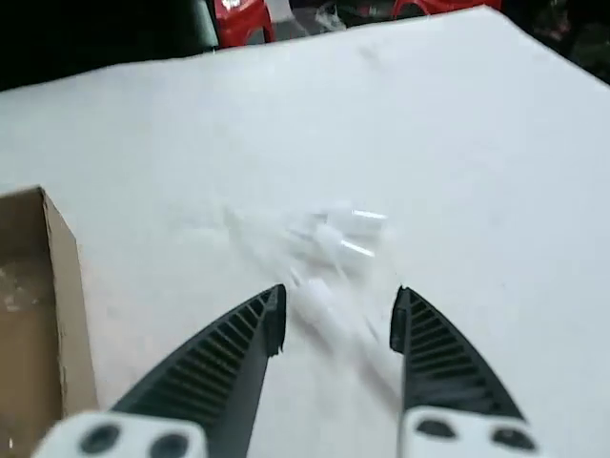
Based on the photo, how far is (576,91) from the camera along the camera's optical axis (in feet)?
1.409

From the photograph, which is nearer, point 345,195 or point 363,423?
point 363,423

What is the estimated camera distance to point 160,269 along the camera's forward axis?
0.276 metres

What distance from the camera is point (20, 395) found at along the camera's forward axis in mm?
224

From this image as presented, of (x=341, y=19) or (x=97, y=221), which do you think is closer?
(x=97, y=221)

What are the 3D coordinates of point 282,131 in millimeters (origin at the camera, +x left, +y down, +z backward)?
(26, -84, -369)

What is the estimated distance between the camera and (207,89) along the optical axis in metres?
0.406

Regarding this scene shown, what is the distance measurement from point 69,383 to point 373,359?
15.1cm

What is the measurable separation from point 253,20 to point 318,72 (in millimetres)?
1091

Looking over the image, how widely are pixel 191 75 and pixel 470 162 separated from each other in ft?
0.898

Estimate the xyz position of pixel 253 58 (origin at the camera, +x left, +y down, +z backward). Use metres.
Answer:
(0.062, -0.176, -0.444)

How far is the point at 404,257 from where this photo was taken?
29.1 centimetres

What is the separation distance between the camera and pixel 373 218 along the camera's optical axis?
1.015 feet

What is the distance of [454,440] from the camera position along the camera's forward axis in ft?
0.239

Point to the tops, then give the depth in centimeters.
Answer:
[343,234], 29.8 centimeters

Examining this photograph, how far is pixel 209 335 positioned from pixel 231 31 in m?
1.390

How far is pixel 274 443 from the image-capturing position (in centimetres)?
21.7
